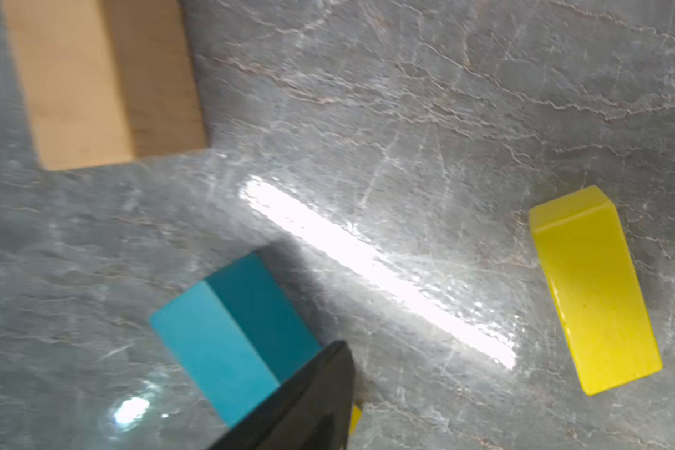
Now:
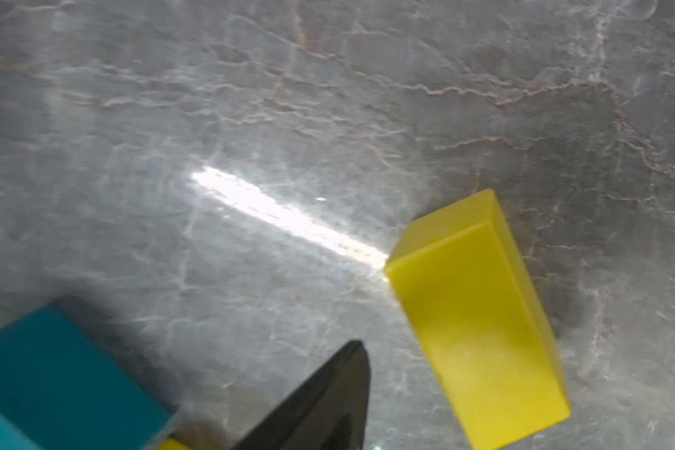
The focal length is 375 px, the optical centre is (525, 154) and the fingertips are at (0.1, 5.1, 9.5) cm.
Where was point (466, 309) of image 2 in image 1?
[588, 271]
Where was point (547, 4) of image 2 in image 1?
[650, 46]
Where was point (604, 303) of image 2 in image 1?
out of view
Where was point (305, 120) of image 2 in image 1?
[461, 123]
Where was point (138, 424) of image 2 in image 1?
[303, 352]
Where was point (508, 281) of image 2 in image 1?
[624, 253]
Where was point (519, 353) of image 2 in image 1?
[627, 315]
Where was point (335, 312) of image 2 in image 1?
[463, 277]
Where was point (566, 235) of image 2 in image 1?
[652, 229]
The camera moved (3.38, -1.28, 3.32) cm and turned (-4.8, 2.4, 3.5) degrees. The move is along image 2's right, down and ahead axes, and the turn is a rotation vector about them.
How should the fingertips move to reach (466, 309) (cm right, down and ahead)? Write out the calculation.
Same point in image 1: (588, 271)
Lens distortion: small
Without the rotation = (588, 271) rotated by (4.8, -2.4, -3.5) degrees = (577, 233)
Shift in x = 577 - 466 = 111 px
Pixels from centre = 577 - 525 = 52 px
Depth = (focal length * move right - pixels from centre * move ahead) / shift = (375 * 3.38 - 52 * 3.32) / 111 = (1267.5 - 172.64) / 111 = 1094.86 / 111 = 9.9 cm
Right of the camera: about -1.6 cm
Down from the camera: about 3.8 cm
From the fingertips = (right, down, depth) - fingertips = (-1.6, 3.8, 9.9) - (0.1, 5.1, 9.5) = (-1.7, -1.3, 0.4) cm
Would closing now pinch that exact spot? maybe
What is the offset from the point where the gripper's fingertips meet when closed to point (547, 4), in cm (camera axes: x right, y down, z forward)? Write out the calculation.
Same point in image 1: (650, 46)
Lens distortion: small
Without the rotation = (650, 46) rotated by (4.8, -2.4, -3.5) degrees = (628, 6)
Shift in x = 628 - 547 = 81 px
Pixels from centre = 628 - 525 = 103 px
Depth = (focal length * move right - pixels from centre * move ahead) / shift = (375 * 3.38 - 103 * 3.32) / 81 = (1267.5 - 341.96) / 81 = 925.54 / 81 = 11.4 cm
Right of the camera: about 0.7 cm
Down from the camera: about -4.3 cm
From the fingertips = (right, down, depth) - fingertips = (0.7, -4.3, 11.4) - (0.1, 5.1, 9.5) = (0.6, -9.4, 1.9) cm
Would closing now pinch that exact spot? no
